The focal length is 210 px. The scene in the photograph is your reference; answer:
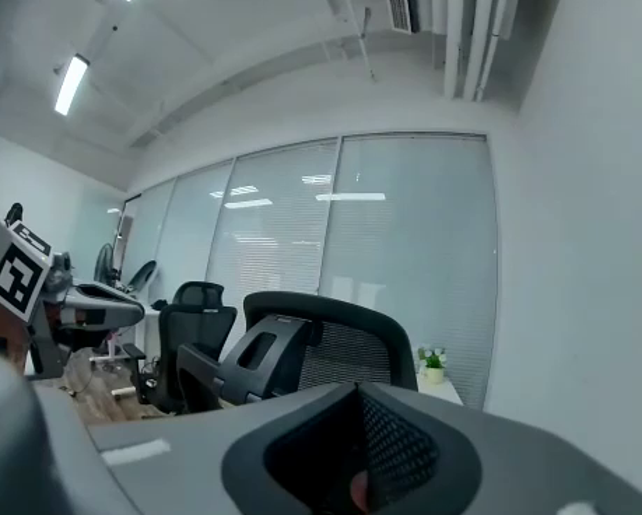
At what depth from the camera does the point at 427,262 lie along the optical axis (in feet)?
4.553

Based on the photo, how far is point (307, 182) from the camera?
1942 millimetres

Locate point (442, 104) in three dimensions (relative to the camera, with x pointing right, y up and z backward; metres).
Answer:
(1.069, 1.502, -1.597)

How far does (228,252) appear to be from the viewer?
84.47 inches

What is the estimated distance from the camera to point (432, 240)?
4.610 ft

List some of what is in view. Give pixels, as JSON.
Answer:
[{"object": "chair", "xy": [323, 342]}]

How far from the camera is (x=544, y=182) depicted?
107.2 centimetres

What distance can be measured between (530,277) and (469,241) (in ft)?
1.768

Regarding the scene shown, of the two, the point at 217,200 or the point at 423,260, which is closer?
the point at 423,260

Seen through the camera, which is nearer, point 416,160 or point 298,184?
point 416,160

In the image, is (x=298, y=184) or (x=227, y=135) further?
(x=227, y=135)

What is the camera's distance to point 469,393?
1062 millimetres

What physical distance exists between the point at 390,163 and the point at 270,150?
130.5 centimetres

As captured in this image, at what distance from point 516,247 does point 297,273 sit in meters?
1.730

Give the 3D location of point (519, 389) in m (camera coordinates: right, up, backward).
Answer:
(1.349, -0.904, -0.892)

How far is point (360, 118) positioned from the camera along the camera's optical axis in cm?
188.9

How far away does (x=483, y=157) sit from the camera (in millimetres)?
1369

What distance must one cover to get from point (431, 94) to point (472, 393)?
2672 millimetres
